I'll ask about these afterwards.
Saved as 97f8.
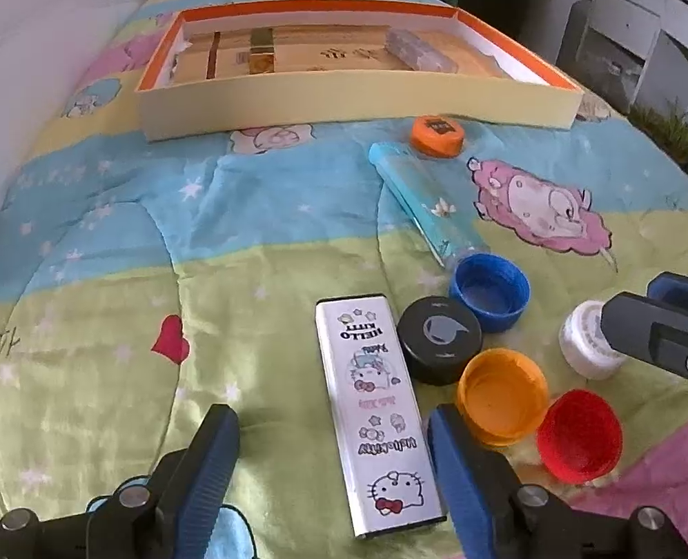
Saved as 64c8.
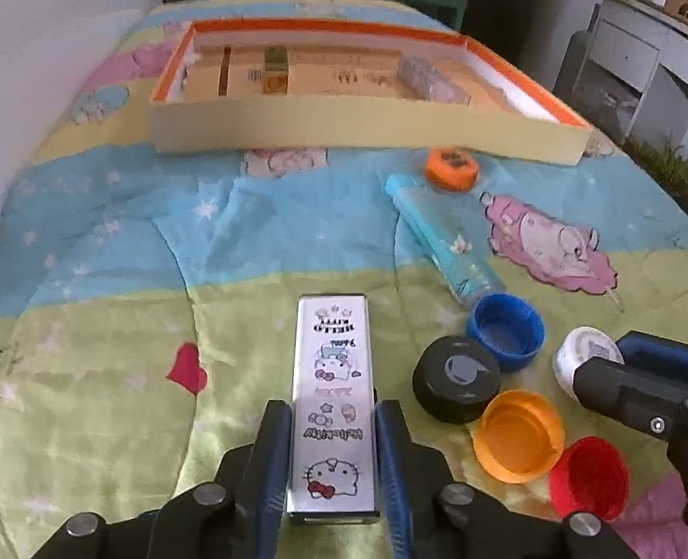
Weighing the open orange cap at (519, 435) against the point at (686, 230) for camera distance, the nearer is the open orange cap at (519, 435).
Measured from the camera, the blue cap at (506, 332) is 6 inches away.
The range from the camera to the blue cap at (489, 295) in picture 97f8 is 6 inches.
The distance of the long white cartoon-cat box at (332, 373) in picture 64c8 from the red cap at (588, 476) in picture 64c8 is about 4 inches.
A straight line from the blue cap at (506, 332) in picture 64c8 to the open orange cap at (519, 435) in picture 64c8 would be 2 inches long.
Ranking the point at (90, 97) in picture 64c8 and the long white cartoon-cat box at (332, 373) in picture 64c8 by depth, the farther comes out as the point at (90, 97) in picture 64c8.
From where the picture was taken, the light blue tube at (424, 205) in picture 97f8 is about 7 inches away.
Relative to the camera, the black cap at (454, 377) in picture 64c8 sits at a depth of 5 inches.
